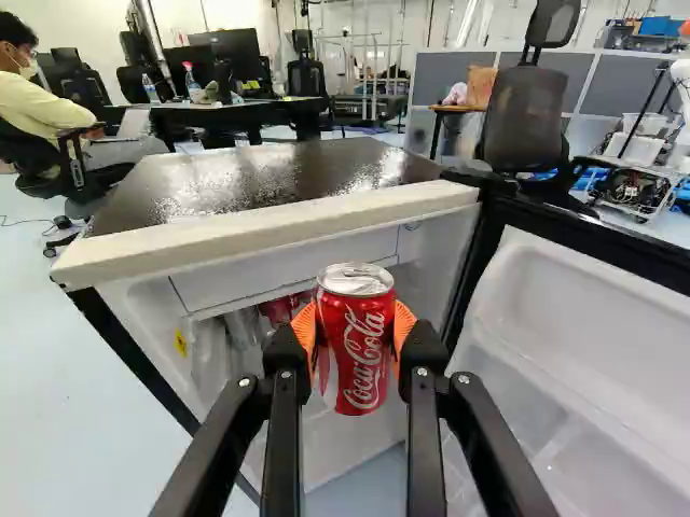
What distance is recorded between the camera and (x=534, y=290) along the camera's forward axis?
1.026 ft

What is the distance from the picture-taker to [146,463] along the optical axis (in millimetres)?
759

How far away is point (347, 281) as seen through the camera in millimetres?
176

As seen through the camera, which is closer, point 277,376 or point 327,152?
point 277,376

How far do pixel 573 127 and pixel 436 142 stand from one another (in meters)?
1.421

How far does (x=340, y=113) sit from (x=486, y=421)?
21.526 ft

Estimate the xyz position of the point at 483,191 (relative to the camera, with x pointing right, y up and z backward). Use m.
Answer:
(0.166, 0.104, -0.333)

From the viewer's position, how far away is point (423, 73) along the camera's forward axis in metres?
2.919

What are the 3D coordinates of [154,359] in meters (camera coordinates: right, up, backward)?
(-0.206, -0.091, -0.261)

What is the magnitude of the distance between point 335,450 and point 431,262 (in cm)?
60.6

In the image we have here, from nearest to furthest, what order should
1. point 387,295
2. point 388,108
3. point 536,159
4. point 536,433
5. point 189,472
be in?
point 189,472 → point 387,295 → point 536,433 → point 536,159 → point 388,108

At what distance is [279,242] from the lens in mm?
253

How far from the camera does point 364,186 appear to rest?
0.336 meters

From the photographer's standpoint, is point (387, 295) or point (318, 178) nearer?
point (387, 295)

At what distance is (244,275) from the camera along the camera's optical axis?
0.314m

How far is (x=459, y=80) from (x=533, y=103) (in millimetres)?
2094

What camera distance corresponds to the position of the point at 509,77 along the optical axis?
3.872ft

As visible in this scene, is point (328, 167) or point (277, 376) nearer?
point (277, 376)

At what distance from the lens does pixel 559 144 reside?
4.099 feet

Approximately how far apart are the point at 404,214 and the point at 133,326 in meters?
0.296

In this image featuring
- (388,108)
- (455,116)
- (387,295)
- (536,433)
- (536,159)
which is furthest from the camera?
(388,108)

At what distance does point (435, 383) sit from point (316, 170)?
35.1 cm

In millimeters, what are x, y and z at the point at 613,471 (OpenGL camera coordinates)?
(281, -218, -265)
